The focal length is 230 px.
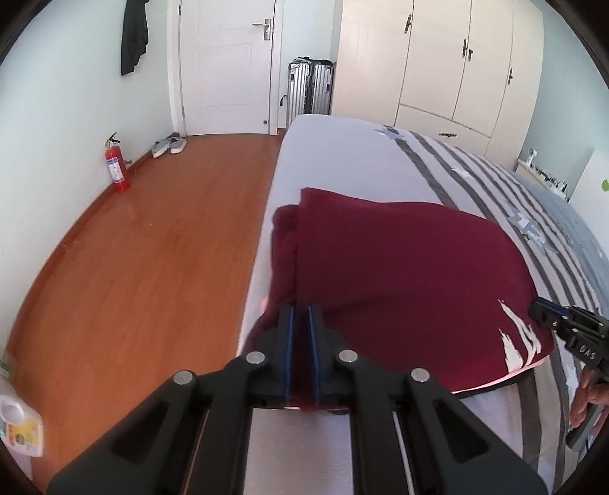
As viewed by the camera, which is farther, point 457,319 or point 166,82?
point 166,82

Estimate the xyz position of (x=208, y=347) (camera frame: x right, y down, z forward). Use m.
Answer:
(-0.307, 0.317, 0.664)

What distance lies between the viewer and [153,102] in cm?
126.4

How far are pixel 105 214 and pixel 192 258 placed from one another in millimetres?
794

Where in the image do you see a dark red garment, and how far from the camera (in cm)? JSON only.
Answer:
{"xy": [400, 267], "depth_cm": 15.3}

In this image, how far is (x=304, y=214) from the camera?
0.579 feet

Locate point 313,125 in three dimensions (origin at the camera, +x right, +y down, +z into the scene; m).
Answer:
(0.031, -0.348, 0.584)

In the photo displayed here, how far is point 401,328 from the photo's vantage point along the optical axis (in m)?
0.123

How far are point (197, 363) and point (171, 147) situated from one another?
5.506 feet

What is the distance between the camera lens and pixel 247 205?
3.840 ft

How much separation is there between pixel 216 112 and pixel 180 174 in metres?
0.747

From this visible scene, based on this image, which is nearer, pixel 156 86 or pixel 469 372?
pixel 469 372

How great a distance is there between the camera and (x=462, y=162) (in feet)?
1.841

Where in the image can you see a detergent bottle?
[19, 430]

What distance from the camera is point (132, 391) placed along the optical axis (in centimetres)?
50.0

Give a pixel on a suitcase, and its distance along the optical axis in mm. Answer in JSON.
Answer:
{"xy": [310, 88], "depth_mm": 1181}

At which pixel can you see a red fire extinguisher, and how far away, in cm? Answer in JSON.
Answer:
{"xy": [116, 168], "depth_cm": 98.0}

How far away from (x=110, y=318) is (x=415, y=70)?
1.953 m

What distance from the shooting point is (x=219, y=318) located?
2.432 feet

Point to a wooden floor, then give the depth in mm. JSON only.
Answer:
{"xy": [133, 267], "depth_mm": 828}

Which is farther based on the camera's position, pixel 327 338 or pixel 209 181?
pixel 209 181

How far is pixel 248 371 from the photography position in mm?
66

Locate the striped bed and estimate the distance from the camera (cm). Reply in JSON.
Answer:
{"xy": [343, 160], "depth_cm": 42.3}
